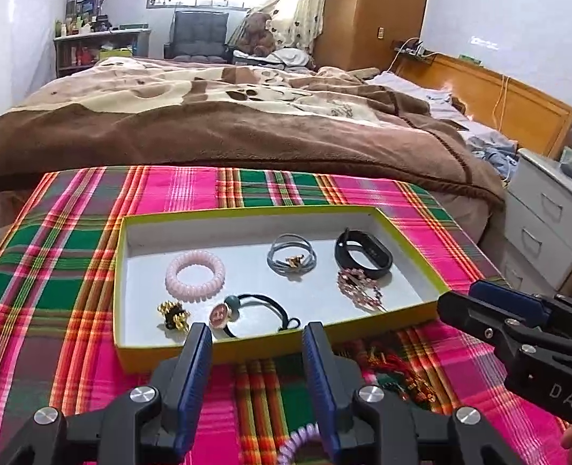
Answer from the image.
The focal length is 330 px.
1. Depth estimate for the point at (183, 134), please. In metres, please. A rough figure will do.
0.74 m
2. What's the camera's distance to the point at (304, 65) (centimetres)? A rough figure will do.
249 cm
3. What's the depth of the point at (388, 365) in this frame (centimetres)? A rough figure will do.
23 cm
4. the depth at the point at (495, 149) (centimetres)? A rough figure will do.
114 cm
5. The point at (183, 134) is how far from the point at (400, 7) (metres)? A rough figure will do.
2.14 m
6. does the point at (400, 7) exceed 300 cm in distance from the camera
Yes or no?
no
